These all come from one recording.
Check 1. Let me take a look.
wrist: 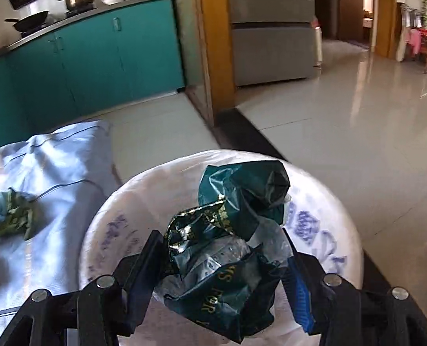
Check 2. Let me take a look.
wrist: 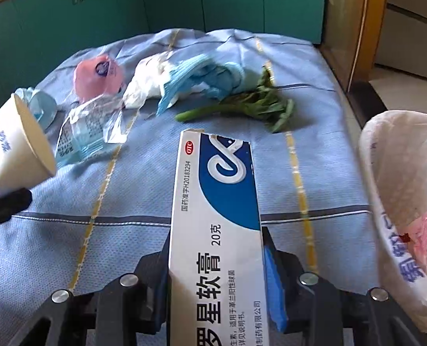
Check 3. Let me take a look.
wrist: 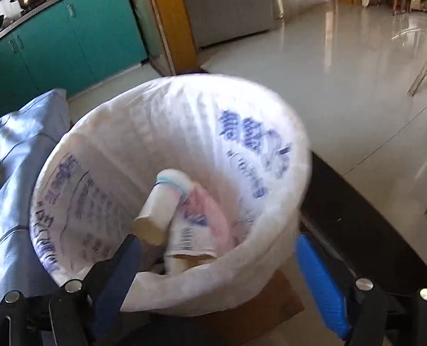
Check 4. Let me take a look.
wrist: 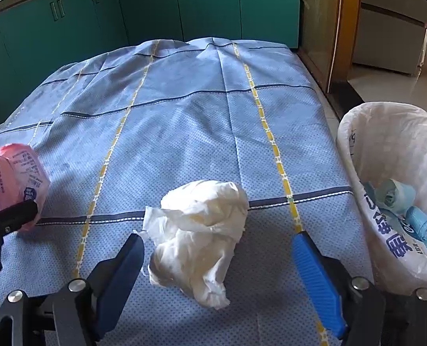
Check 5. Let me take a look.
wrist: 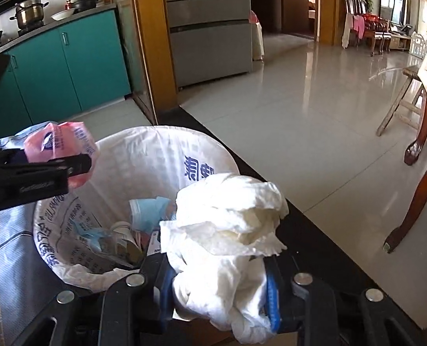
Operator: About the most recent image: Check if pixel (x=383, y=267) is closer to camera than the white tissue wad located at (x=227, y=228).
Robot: no
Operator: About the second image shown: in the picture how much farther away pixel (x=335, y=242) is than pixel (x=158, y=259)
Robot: Estimated 1.9 inches.
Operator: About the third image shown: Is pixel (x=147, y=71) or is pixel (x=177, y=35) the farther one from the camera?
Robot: My answer is pixel (x=147, y=71).
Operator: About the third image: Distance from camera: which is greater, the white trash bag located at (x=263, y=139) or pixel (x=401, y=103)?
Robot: The more distant is pixel (x=401, y=103).
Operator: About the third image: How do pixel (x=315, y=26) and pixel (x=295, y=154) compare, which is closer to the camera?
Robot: Going with pixel (x=295, y=154).
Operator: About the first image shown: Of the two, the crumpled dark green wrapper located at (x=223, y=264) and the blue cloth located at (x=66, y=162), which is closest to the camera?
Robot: The crumpled dark green wrapper.
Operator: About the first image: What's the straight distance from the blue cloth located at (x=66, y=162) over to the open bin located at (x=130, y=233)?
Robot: Somewhere around 6.3 inches.
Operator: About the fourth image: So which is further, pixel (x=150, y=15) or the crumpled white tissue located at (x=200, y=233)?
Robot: Pixel (x=150, y=15) is farther.
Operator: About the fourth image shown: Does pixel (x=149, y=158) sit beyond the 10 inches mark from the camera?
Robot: no
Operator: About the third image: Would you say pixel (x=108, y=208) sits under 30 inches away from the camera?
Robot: yes
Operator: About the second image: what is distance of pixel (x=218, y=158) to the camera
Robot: Estimated at 5.0 inches.
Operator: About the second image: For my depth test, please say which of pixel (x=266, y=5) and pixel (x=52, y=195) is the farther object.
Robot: I think pixel (x=266, y=5).
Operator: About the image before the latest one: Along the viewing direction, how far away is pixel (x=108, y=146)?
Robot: Looks like 9.2 inches.
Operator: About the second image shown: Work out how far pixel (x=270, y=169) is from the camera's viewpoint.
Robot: Roughly 7.4 inches from the viewpoint.
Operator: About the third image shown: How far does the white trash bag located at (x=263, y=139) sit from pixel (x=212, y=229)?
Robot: Around 4.6 inches, point to point.
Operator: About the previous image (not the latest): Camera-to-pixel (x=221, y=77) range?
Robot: Its depth is about 12.2 inches.
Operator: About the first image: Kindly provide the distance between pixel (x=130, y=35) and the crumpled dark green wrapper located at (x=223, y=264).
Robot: It comes to 68.1 inches.
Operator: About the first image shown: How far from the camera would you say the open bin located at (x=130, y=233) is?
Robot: Roughly 11.4 inches.
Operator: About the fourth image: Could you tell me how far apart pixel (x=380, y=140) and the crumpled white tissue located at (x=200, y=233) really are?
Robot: It's about 13.1 inches.
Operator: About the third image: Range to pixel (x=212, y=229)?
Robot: Looks like 10.8 inches.
